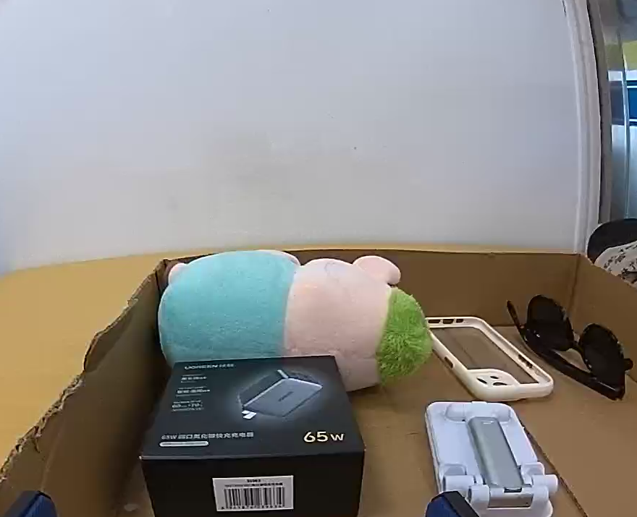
Q1. Need to know the nearer one: the spot at (218, 497) or the spot at (68, 197).
A1. Checking the spot at (218, 497) against the spot at (68, 197), the one with less depth is the spot at (218, 497).

Q2. Where in the image can you see a white phone stand?
A2. (490, 458)

Q3. camera to the phone case distance pls
A3. In this image, the depth of the phone case is roughly 375 mm.

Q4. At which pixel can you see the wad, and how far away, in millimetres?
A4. I can't see the wad here.

Q5. Depth check: which is nearer the camera, the spot at (297, 327) or the black charger box at (253, 440)?
A5. Of the spot at (297, 327) and the black charger box at (253, 440), the lower depth value goes to the black charger box at (253, 440).

